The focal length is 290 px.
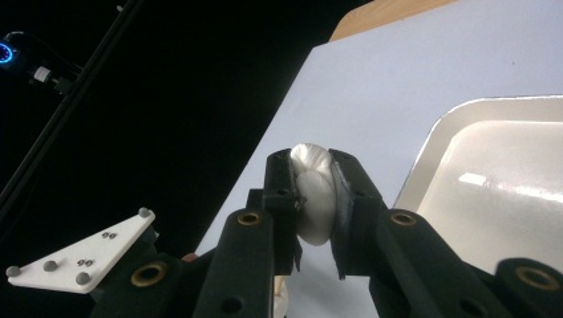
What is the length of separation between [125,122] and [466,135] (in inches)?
39.53

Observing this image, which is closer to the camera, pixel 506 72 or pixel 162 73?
pixel 506 72

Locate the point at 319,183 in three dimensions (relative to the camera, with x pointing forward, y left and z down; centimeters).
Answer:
(9.3, -1.2, 0.8)

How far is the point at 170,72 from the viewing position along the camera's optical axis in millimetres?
1000

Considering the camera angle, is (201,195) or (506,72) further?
(201,195)

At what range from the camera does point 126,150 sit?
977 millimetres

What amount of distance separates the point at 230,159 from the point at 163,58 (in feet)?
1.406

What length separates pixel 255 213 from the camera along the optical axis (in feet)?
0.241

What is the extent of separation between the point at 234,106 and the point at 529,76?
98.5cm

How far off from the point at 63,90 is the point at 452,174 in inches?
42.38

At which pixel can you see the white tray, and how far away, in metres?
(505, 199), 0.180 metres

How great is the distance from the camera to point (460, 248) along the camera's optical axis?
0.186m

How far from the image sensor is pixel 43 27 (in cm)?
85.9

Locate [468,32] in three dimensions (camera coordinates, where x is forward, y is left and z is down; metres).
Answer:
(0.272, -0.177, -0.120)

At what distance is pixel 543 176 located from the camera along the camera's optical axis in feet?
0.559

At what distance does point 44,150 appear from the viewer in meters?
0.888

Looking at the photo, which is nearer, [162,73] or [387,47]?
[387,47]

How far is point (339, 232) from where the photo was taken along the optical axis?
88mm
